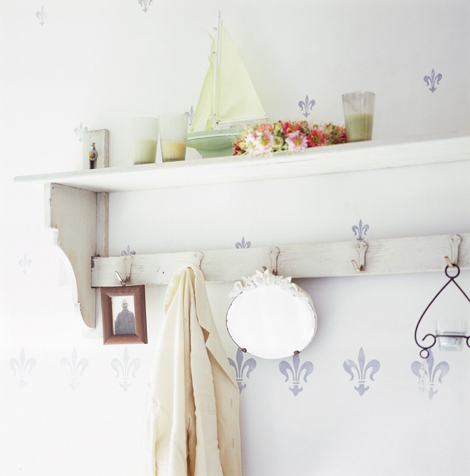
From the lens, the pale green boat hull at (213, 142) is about 7 ft away.
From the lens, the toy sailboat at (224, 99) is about 7 ft away.
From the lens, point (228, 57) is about 7 ft away.
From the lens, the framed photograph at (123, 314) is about 8 ft away.
